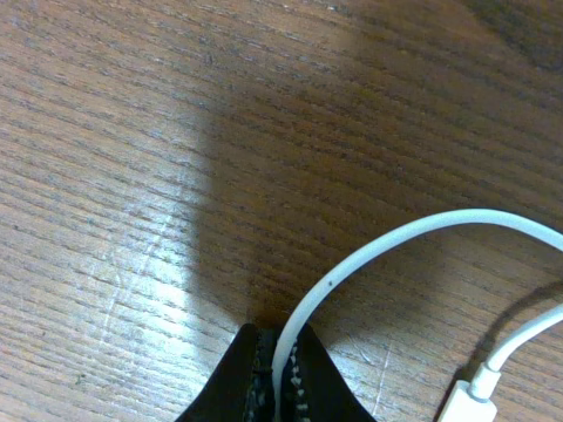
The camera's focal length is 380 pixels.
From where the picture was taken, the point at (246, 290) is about 94 millimeters away.
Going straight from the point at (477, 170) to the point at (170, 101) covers 68 millimeters.
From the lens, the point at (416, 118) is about 80 millimeters away.
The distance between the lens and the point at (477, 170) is 82 millimeters.
